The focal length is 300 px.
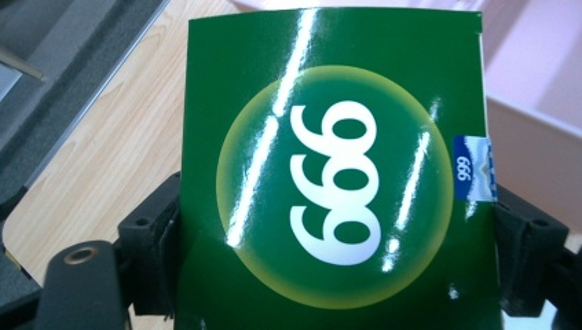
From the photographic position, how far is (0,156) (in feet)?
3.718

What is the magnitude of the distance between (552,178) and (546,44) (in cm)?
16.2

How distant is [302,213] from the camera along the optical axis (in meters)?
0.070

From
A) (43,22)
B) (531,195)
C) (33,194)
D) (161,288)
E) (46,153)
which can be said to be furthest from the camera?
(43,22)

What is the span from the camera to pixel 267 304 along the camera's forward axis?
69 millimetres

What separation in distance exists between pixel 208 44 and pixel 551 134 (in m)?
0.150

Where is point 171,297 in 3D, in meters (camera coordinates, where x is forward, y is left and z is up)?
(0.070, 0.028, -0.031)

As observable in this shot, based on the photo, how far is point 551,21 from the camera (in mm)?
264

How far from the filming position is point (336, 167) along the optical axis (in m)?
0.071

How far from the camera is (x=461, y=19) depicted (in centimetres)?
7.3

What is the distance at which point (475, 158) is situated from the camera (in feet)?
0.228

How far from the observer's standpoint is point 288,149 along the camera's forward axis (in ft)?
0.235

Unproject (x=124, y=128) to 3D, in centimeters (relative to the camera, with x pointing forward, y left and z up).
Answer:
(32.4, 18.1, 4.0)

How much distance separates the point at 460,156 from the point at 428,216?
16mm

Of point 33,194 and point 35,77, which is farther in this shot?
point 35,77

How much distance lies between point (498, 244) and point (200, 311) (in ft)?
0.234

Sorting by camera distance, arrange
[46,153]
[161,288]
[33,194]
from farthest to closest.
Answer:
1. [46,153]
2. [33,194]
3. [161,288]

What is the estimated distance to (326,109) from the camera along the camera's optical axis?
0.072 metres

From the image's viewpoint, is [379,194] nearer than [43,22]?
Yes

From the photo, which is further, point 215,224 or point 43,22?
point 43,22

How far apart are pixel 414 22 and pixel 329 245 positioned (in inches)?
2.27

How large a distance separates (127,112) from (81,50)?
1138mm

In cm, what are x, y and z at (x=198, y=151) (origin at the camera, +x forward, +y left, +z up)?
(7.3, 2.3, 0.3)
